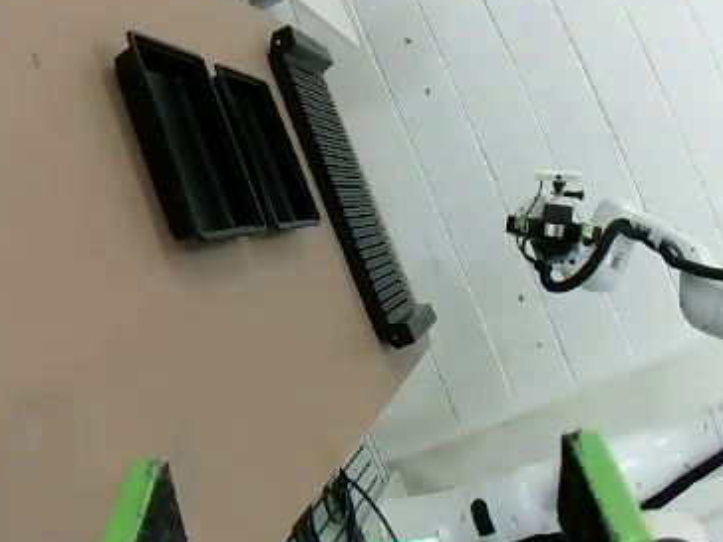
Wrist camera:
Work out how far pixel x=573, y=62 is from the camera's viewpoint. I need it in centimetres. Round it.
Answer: 202 centimetres
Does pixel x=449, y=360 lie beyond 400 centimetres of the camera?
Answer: no
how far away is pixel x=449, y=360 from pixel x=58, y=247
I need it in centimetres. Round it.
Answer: 182 centimetres
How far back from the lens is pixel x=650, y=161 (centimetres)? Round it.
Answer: 198 centimetres
